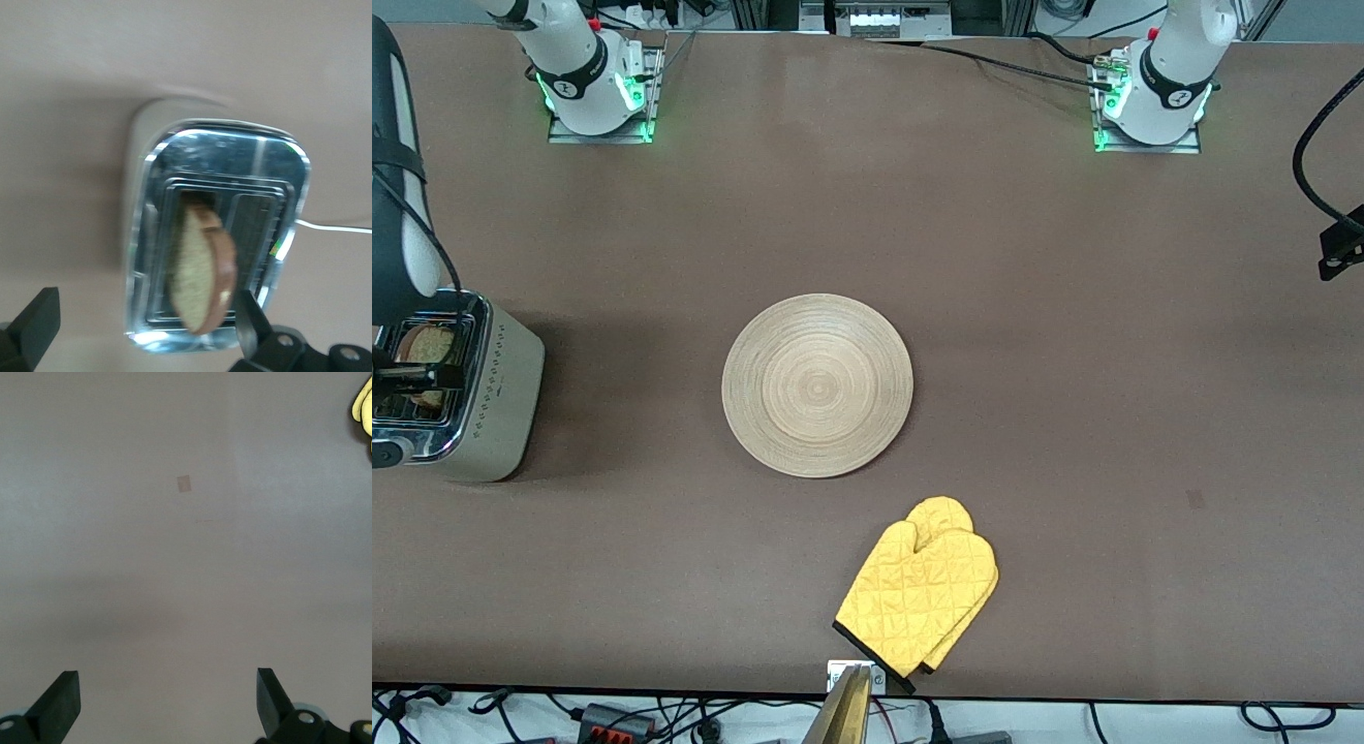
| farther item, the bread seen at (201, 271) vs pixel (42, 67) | pixel (42, 67) |
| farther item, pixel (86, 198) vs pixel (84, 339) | pixel (84, 339) |
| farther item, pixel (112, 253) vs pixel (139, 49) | pixel (112, 253) |
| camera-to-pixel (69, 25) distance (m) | 0.34 |
